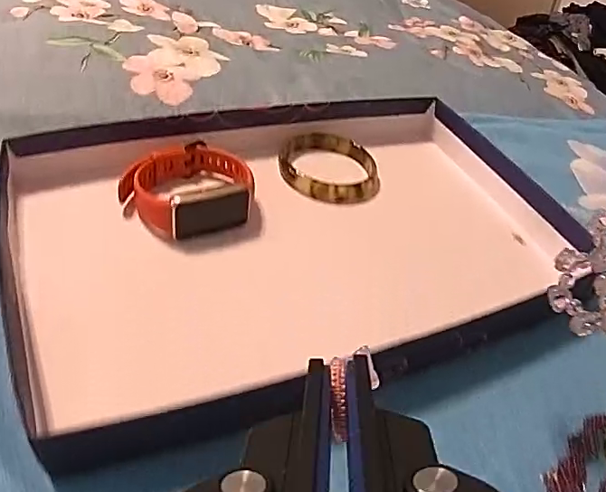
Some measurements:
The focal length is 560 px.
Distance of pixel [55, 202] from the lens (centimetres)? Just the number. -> 28.5
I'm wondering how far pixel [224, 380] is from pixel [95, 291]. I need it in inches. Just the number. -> 3.0
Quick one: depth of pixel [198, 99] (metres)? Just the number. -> 0.521
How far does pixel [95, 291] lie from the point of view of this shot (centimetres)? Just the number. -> 24.6
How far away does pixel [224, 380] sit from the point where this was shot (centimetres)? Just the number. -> 22.4
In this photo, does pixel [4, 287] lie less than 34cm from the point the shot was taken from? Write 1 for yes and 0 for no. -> 1
